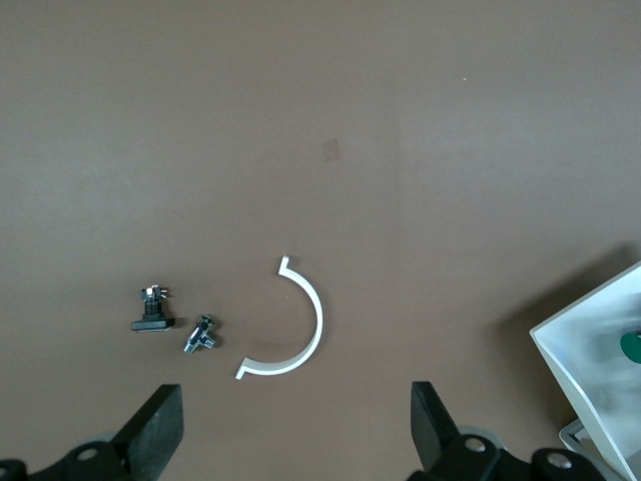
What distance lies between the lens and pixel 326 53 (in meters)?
0.542

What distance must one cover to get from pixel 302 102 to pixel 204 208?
0.681ft

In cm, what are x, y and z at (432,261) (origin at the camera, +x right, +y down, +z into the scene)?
(16.1, 2.4, 57.7)

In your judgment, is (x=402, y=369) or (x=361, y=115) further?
(x=402, y=369)

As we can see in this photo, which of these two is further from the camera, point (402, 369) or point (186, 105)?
point (402, 369)

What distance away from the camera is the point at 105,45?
0.537 meters

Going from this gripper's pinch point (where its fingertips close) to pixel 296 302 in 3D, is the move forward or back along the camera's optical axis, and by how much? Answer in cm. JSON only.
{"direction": "forward", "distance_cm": 41.6}

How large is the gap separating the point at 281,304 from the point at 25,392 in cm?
41.7

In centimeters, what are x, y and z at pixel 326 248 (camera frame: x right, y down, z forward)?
(0.3, 0.5, 57.2)

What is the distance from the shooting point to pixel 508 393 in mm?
601

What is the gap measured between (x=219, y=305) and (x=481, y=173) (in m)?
0.431

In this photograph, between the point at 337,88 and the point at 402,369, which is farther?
the point at 402,369

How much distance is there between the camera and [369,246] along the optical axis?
22.55 inches

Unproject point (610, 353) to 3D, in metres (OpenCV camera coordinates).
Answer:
(0.399, 0.151, 0.535)

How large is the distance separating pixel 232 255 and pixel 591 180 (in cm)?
53.9

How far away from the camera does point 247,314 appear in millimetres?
581

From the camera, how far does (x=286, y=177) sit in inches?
22.07

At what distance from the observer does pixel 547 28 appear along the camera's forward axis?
0.542 metres

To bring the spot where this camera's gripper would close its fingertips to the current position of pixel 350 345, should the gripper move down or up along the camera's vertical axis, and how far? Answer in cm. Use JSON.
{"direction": "down", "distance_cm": 9.0}

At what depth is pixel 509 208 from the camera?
1.870 ft

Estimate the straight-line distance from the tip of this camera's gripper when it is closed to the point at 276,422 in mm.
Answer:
490

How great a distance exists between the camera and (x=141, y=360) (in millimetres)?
587

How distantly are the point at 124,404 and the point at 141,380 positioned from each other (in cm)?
4.8

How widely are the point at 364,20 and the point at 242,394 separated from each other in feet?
1.885

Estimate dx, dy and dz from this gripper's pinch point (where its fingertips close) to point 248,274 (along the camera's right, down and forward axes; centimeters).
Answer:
(-10.0, -1.9, 41.1)
